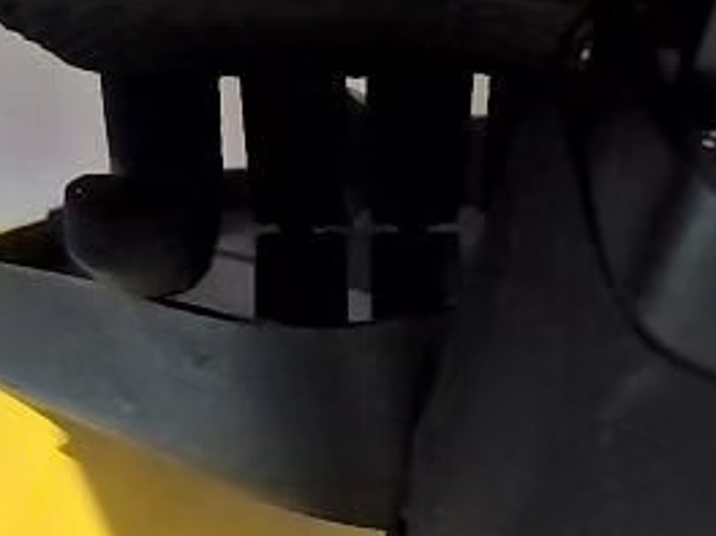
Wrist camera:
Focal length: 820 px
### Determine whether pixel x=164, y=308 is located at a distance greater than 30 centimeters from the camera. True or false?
false

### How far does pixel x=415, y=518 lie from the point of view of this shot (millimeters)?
83

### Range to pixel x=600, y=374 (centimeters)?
6.0

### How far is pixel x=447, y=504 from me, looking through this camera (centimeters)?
7.7

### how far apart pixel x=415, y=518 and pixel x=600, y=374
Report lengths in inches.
1.2

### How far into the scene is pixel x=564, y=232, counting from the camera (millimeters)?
60

